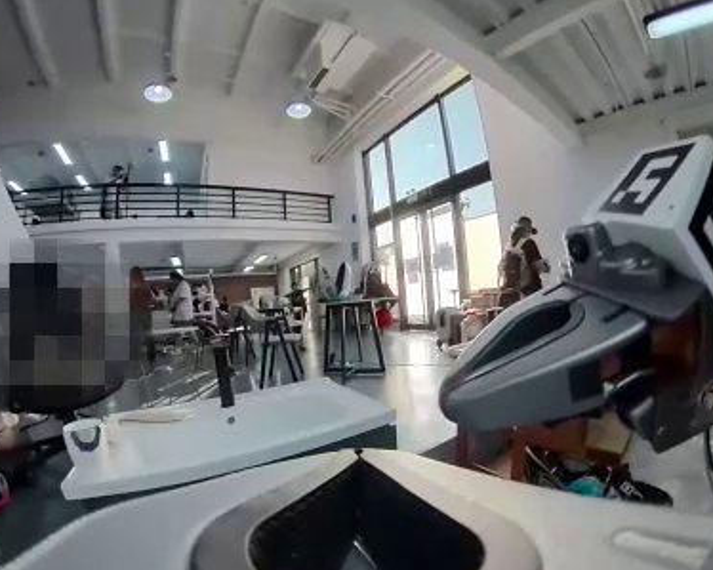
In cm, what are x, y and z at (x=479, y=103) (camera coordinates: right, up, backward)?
(184.8, 279.2, -385.9)

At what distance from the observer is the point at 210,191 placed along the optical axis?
6.164 metres

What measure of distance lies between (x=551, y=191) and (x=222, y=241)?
6.268 metres

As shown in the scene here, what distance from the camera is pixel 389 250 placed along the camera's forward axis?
6.373 metres

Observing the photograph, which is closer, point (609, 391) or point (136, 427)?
point (609, 391)

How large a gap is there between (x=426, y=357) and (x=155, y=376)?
11.310 feet

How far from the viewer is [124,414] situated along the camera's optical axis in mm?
651

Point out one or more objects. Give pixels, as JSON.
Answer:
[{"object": "cup", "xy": [86, 439]}]

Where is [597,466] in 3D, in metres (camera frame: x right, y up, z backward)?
(1.269, -0.927, -1.070)

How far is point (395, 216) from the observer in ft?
20.177

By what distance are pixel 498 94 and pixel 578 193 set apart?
1905 mm

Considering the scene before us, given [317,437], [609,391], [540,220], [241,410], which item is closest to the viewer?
[609,391]

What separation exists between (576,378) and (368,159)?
7.414 metres

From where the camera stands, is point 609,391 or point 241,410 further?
point 241,410

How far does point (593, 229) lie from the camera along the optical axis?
0.135 meters

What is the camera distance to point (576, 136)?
2620 millimetres

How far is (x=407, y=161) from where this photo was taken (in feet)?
19.055

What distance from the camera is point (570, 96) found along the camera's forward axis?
7.467 feet
